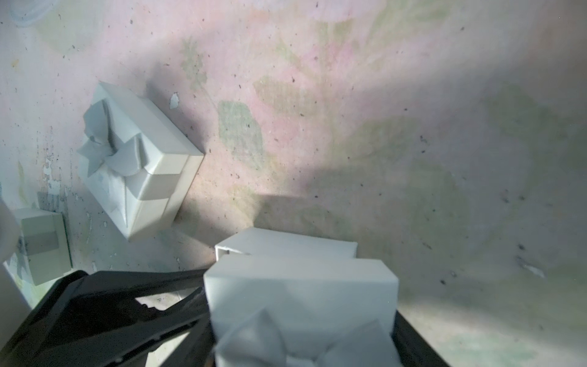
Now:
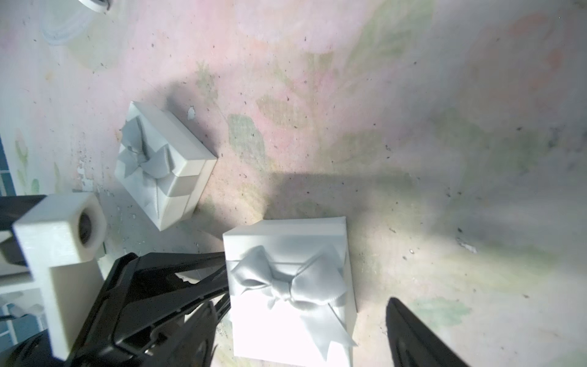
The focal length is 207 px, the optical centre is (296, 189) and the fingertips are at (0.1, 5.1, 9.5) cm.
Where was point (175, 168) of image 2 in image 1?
[148, 163]
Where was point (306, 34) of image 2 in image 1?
[317, 0]
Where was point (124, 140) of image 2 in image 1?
[87, 129]
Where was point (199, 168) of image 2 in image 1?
[180, 165]
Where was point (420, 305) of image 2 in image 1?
[463, 344]
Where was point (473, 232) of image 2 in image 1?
[540, 250]
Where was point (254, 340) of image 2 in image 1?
out of view
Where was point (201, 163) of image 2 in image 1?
[183, 159]
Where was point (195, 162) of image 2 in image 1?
[174, 156]
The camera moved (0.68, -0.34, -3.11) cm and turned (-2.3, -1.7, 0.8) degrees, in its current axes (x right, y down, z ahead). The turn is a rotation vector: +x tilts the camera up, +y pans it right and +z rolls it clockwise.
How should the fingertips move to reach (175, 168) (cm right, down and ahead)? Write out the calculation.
Match in image 1: (148, 163)
Lens distortion: small
Corrected for the turn = (148, 163) rotated by (2.3, 1.7, -0.8) degrees = (156, 157)
Parallax in x = 156 - 175 = -19 px
Pixels from centre = 156 - 296 = -140 px
Depth = (focal length * move right - pixels from centre * move ahead) / parallax = (207 * 0.68 - (-140) * (-3.11)) / (-19) = (140.76 - 435.4) / (-19) = -294.64 / (-19) = 15.5 cm
Right of the camera = (x - centre x) * depth / focal length = (175 - 296) * 15.5 / 207 = -9.1 cm
Down from the camera = (y - centre y) * depth / focal length = (168 - 189) * 15.5 / 207 = -1.6 cm
Offset = (right, down, depth) - fingertips = (-9.1, -1.6, 15.5) - (0.1, 5.1, 9.5) = (-9.2, -6.7, 6.0) cm
Between the fingers? no
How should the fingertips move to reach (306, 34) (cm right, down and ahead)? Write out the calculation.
Match in image 1: (317, 0)
Lens distortion: small
Corrected for the turn = (317, 0) rotated by (2.3, 1.7, -0.8) degrees = (321, -17)
Parallax in y = -17 - 34 = -51 px
Pixels from centre = -17 - 189 = -206 px
Depth = (focal length * move down - pixels from centre * move ahead) / parallax = (207 * (-0.34) - (-206) * (-3.11)) / (-51) = (-70.38 - 640.66) / (-51) = -711.04 / (-51) = 13.9 cm
Right of the camera ~ 0.7 cm
Down from the camera ~ -9.8 cm
Offset = (right, down, depth) - fingertips = (0.7, -9.8, 13.9) - (0.1, 5.1, 9.5) = (0.6, -14.9, 4.4) cm
Between the fingers? no
